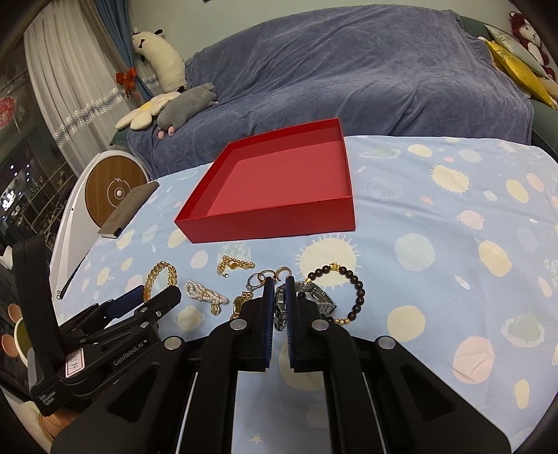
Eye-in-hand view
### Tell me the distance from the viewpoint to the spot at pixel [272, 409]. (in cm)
12.9

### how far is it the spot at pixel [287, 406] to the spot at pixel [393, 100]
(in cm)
87.9

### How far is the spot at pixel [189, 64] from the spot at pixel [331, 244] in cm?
183.3

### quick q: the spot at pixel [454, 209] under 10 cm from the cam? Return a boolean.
False

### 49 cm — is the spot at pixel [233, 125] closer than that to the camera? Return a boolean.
False

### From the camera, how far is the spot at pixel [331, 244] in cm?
23.3

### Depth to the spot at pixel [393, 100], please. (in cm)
61.0

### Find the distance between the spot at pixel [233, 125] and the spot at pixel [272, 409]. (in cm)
97.6

